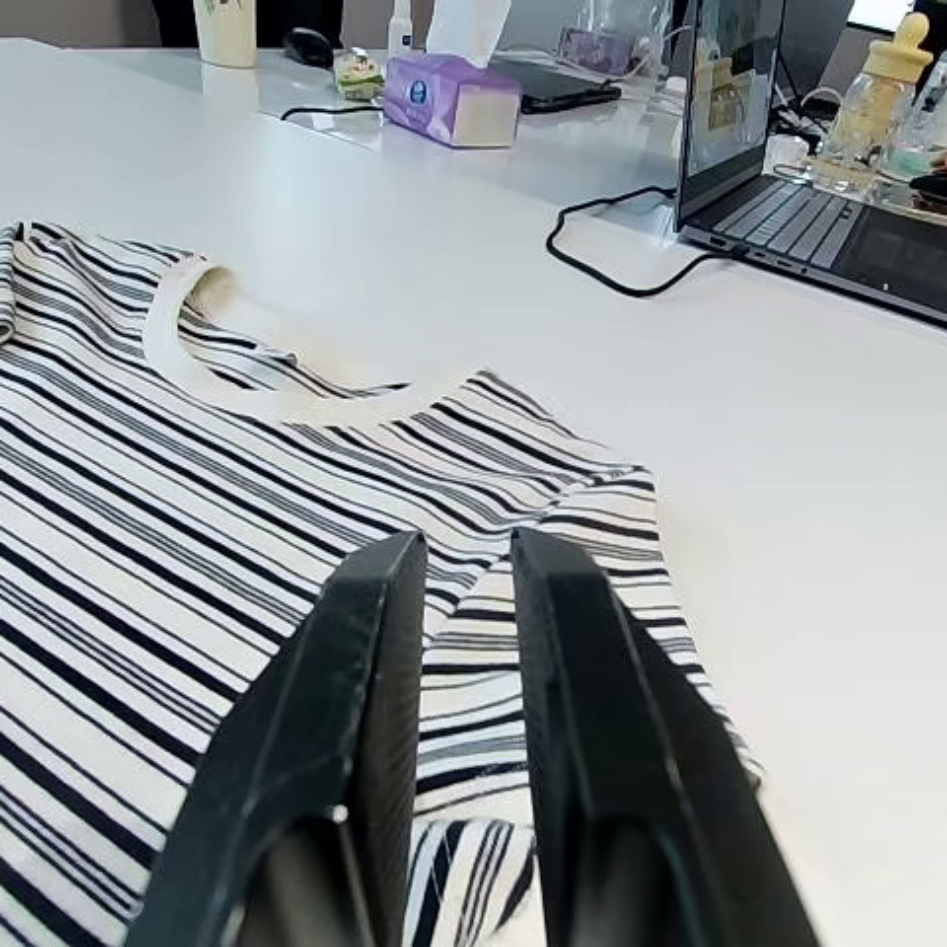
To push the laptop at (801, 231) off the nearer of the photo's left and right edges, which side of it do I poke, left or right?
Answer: left
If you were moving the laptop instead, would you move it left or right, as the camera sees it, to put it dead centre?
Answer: left
